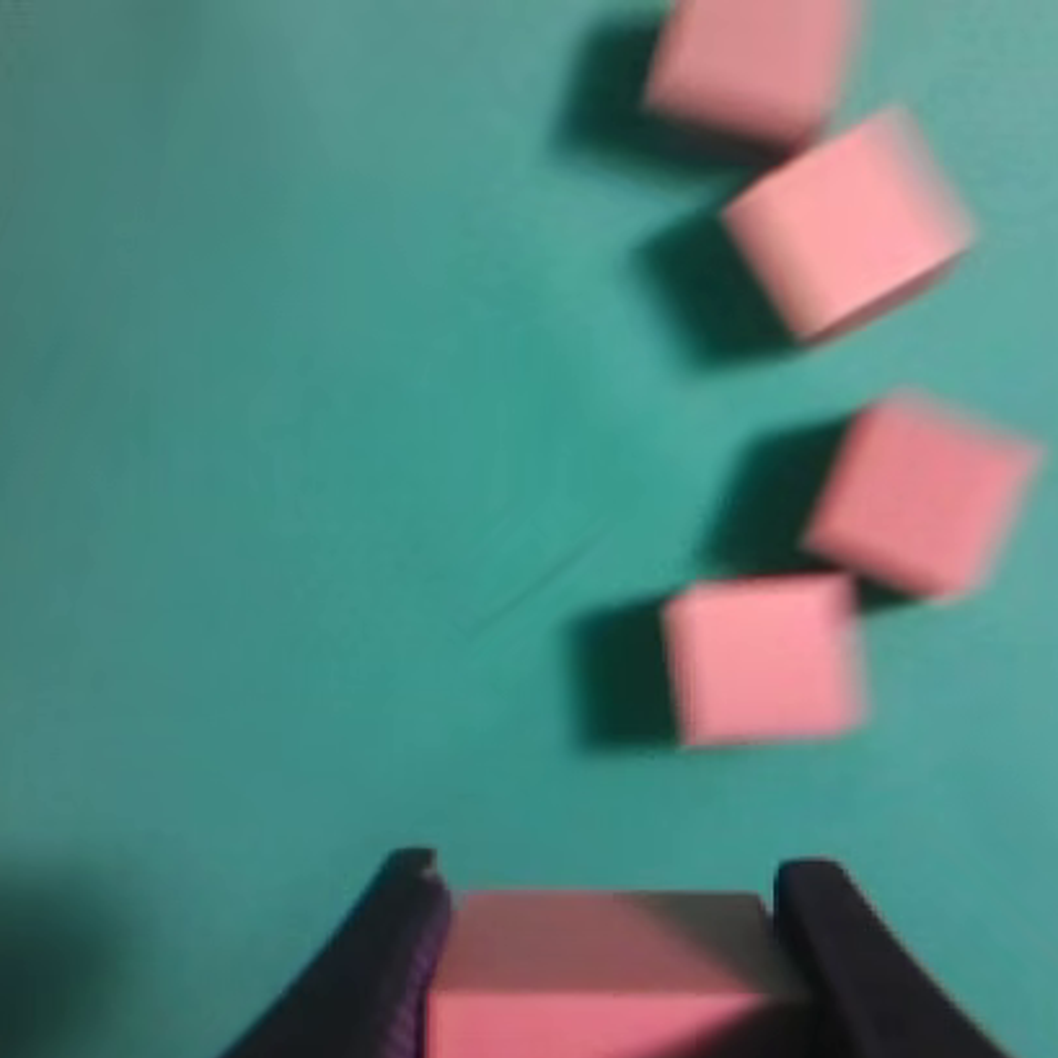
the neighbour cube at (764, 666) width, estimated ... 3.4cm.
